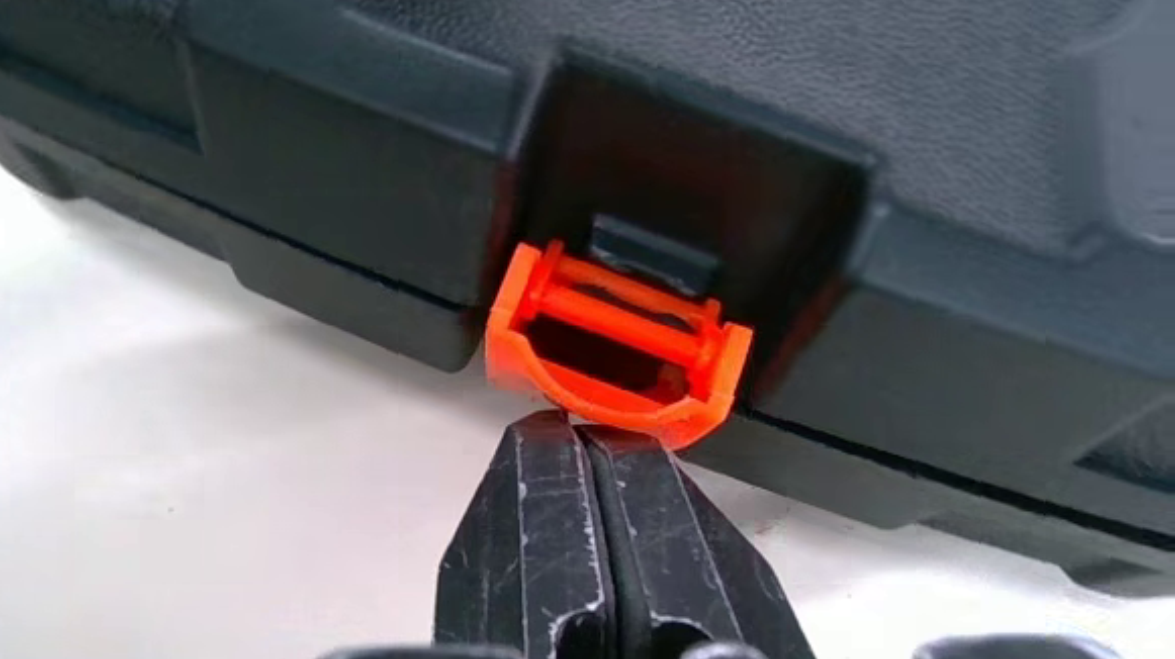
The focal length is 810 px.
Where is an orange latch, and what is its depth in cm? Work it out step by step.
Location: (575, 322)
Edge pixels: (496, 303), (734, 390)
Apparent span = sqrt((734 - 496)^2 + (390 - 303)^2) = 253 px
Physical span ≈ 2.7 cm
Distance = focal length * physical span / apparent span = 810 * 2.7 / 253 = 8.6 cm
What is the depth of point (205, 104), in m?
0.081
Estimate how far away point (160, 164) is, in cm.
9.9
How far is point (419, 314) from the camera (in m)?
0.109
